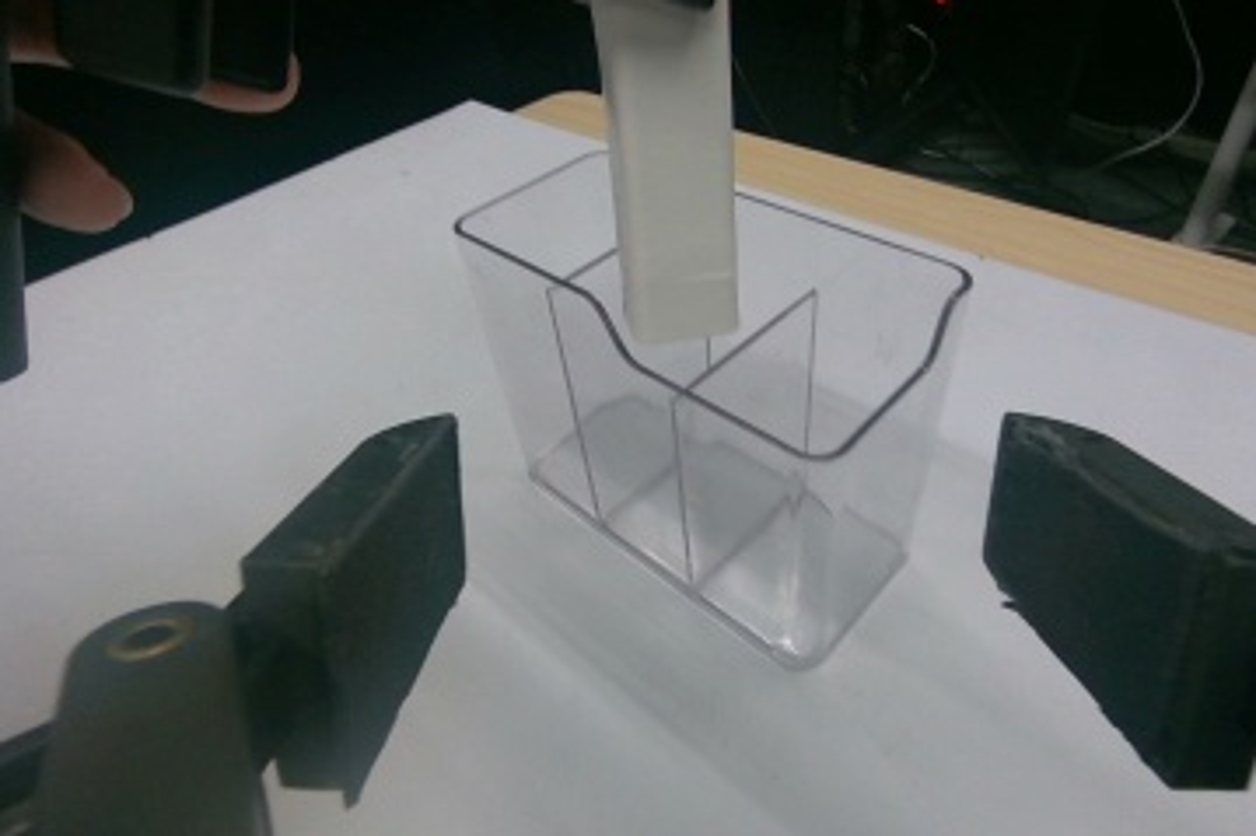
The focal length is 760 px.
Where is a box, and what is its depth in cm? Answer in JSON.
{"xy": [732, 445], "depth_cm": 16.9}
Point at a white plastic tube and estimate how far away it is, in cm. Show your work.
Pixel: (659, 36)
Endpoints: (612, 171), (734, 159)
Size in pixels = √((734 − 612)² + (171 − 159)²) = 123 px
True size ≈ 2.1 cm
Depth = focal length × true size / size in pixels = 760 × 2.1 / 123 = 13.0 cm
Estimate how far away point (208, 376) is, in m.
0.345
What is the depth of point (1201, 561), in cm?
6.3
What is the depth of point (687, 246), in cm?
13.5
